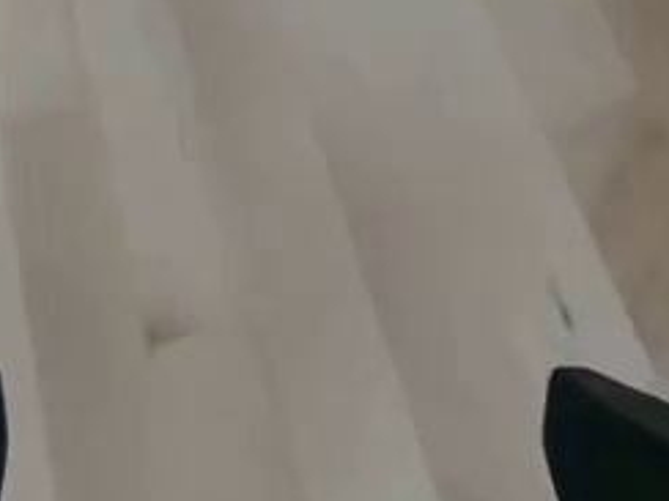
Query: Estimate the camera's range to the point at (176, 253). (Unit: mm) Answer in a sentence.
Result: The point at (176, 253) appears at a camera distance of 377 mm.
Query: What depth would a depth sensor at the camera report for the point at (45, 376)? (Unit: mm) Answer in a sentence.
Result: In camera coordinates, the point at (45, 376) has a depth of 353 mm.
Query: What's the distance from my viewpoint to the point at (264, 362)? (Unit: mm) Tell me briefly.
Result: The depth of the point at (264, 362) is 358 mm.
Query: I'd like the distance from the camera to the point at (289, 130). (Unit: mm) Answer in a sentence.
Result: The distance between the lens and the point at (289, 130) is 402 mm.
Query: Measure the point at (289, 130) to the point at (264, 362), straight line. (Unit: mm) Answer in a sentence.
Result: Going straight from the point at (289, 130) to the point at (264, 362) covers 108 mm.
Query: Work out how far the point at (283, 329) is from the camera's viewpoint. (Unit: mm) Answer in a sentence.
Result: The distance from the camera to the point at (283, 329) comes out to 364 mm.
